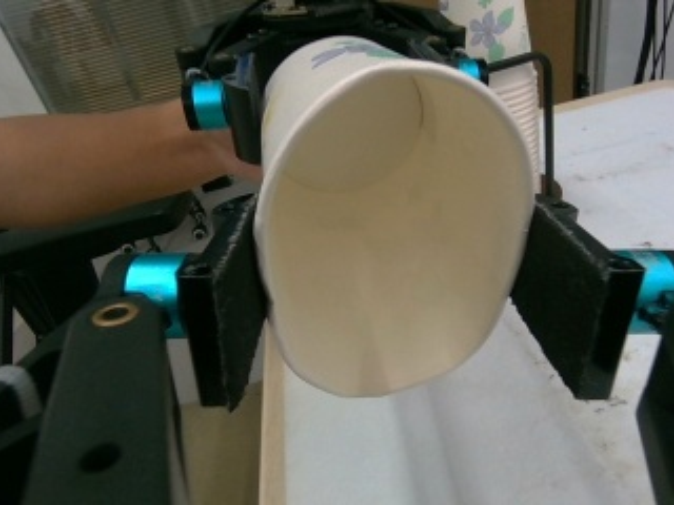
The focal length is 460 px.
1. If I'm looking through this camera, how far away is point [418, 470]? Answer in metres. Answer in a sentence.
Relative to the camera, point [418, 470] sits at a depth of 0.209 m.
2. For this image, determine the depth of point [270, 371]. Answer in metres. Answer in a sentence.
The scene depth at point [270, 371] is 0.290 m.
3. Looking at this photo, what's the depth of point [502, 457]? Answer in metres. Answer in a sentence.
From where the picture was taken, point [502, 457] is about 0.204 m away.
4. What's the z-distance of point [616, 175] from the camera? Answer in metres. Answer in a sentence.
The photo places point [616, 175] at a depth of 0.400 m.
5. How far away does point [100, 91] sit from the point where this was shot? Answer in metres. Answer in a sentence.
The photo places point [100, 91] at a depth of 2.483 m.
